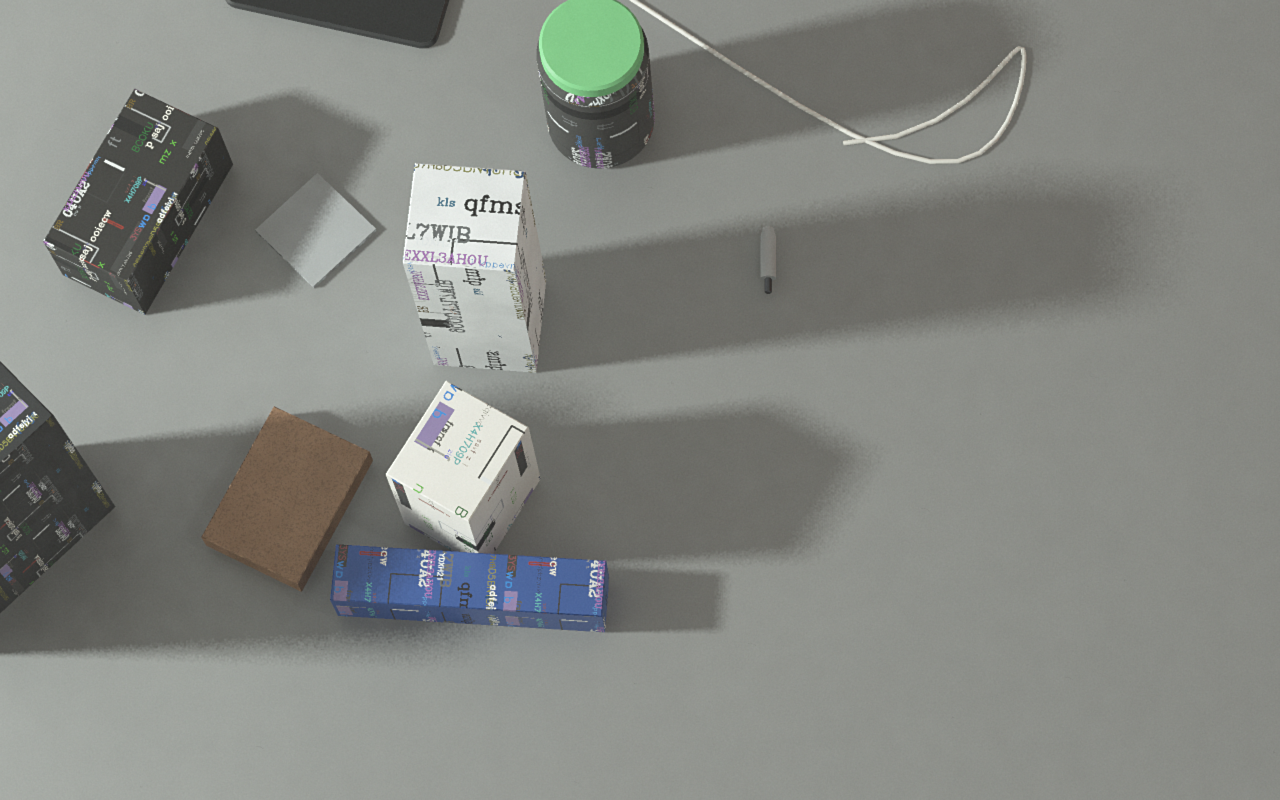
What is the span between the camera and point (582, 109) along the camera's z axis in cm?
227.6

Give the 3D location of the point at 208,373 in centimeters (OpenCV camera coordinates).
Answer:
(-30.3, -1.9, 234.7)

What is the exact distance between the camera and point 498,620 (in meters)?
2.268

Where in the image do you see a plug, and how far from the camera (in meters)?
(768, 257), 2.346 meters

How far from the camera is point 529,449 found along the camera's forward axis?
2.236 metres

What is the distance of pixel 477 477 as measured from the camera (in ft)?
7.185

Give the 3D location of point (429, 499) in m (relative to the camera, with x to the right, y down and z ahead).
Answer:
(-0.138, 0.065, 2.187)

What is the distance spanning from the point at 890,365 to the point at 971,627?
19.5 centimetres

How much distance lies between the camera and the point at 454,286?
2.180 meters

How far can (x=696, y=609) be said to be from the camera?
2.281 m

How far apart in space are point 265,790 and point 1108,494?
60.9cm

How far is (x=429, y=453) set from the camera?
7.205 feet

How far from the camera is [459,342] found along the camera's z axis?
228.9 cm

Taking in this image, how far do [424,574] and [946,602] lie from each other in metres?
0.355

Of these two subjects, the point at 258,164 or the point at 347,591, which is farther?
the point at 258,164

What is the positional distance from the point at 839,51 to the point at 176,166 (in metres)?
0.481

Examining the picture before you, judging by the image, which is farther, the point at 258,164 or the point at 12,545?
the point at 258,164
